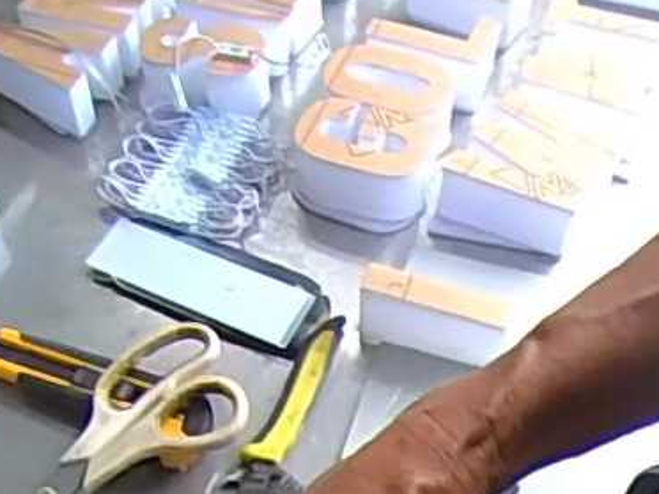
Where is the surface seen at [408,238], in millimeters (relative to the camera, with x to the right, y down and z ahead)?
(49, -6, 641)

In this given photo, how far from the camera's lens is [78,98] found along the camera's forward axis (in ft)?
2.18

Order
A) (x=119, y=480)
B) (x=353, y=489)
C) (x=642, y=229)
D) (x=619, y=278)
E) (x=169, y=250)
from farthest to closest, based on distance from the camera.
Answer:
(x=642, y=229), (x=169, y=250), (x=119, y=480), (x=619, y=278), (x=353, y=489)

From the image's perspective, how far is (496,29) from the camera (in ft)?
2.37

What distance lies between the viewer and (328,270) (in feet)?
2.03

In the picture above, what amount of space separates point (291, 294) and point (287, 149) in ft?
0.39

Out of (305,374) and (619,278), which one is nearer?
(619,278)

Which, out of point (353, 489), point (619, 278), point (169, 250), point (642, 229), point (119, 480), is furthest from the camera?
point (642, 229)

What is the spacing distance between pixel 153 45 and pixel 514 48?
0.866 ft

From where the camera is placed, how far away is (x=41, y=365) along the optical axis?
55.5 centimetres

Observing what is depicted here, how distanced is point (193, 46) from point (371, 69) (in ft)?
0.39

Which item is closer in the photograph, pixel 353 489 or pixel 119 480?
pixel 353 489

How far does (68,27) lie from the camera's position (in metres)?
0.69

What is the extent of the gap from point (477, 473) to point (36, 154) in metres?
0.45

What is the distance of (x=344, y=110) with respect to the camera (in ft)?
2.12

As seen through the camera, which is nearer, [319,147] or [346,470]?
[346,470]

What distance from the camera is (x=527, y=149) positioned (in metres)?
0.63

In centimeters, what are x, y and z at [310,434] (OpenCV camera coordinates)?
(-1.0, 9.9, 54.2)

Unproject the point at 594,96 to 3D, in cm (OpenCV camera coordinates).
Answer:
(17.3, -9.8, 67.3)

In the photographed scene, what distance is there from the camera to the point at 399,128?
0.64m

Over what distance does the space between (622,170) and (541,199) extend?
0.311 feet

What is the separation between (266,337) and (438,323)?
3.94 inches

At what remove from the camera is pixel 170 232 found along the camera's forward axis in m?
0.62
